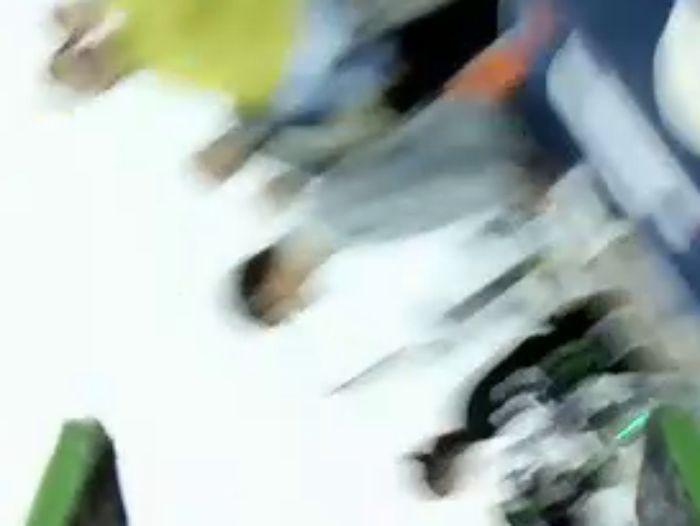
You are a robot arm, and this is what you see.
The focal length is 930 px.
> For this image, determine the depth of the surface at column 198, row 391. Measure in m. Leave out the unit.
4.65
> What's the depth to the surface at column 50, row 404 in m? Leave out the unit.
4.71
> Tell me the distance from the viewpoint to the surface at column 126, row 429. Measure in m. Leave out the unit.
4.65
